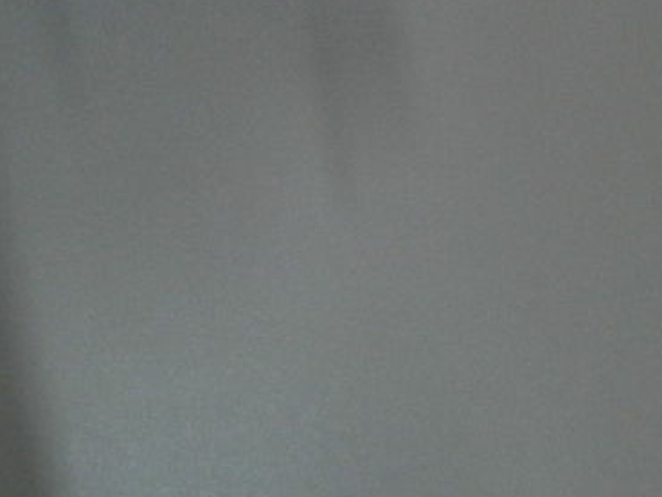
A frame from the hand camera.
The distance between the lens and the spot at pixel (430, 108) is 0.35 metres.
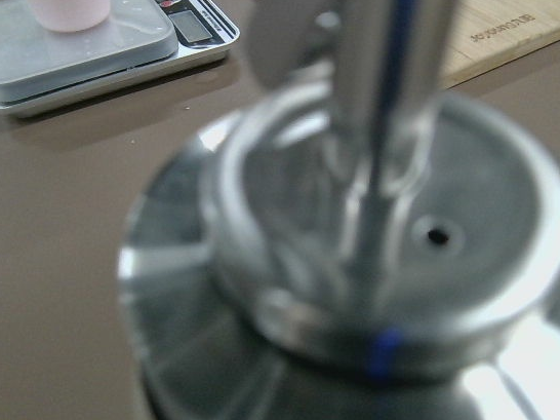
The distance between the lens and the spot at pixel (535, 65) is 0.39 metres.
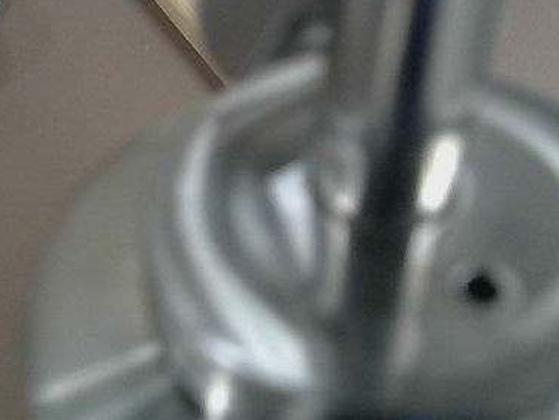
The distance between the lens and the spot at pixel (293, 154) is 0.14 metres.
